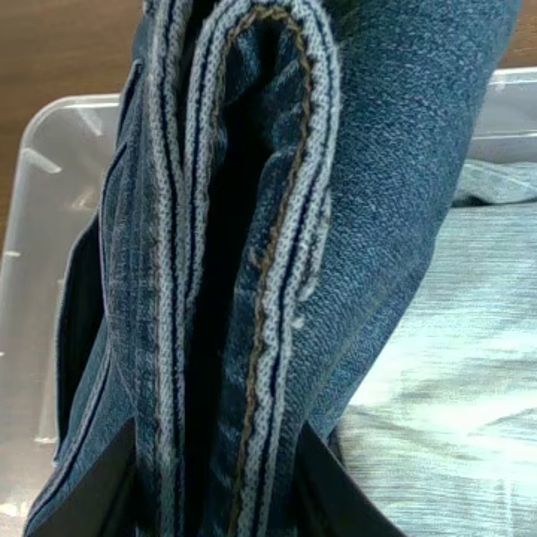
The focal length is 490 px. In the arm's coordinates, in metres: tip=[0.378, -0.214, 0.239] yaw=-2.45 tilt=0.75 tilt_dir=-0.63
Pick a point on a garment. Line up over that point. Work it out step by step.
Garment: pixel (513, 430)
Where the gripper would land: (217, 440)
Offset right in the image ≈ 0.113 m
Offset up in the image ≈ -0.006 m (as if seen from straight overhead; perspective puts the point's pixel above the landing spot)
Image right, in the arm's axes = (cos(yaw), sin(yaw)) = (cos(-2.45), sin(-2.45)) = (-0.770, -0.638)
Image up, in the arm's axes = (-sin(yaw), cos(yaw)) = (0.638, -0.770)
Move = offset right × image right + offset up × image up = 0.113 × (-0.770, -0.638) + (-0.006) × (0.638, -0.770) = (-0.091, -0.067) m
Goal = tip + move = (0.378, -0.214) + (-0.091, -0.067) = (0.287, -0.281) m
Distance to move = √((-0.091)² + (-0.067)²) = 0.113 m
Lined up before the move (within 0.02 m)? 0.113 ≥ 0.02, so no
